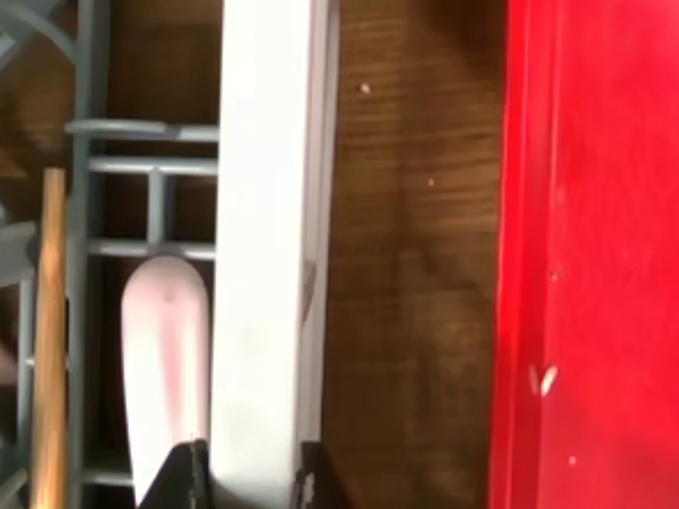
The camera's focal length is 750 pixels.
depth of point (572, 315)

18.3 centimeters.

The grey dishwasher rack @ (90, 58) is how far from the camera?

16.1 centimeters, roughly.

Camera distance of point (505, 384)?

18.3 centimeters from the camera.

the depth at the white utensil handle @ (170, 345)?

16.0 centimeters, roughly.

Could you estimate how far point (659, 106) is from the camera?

About 17.9 centimeters from the camera.

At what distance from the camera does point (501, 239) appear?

Roughly 18.0 centimeters.

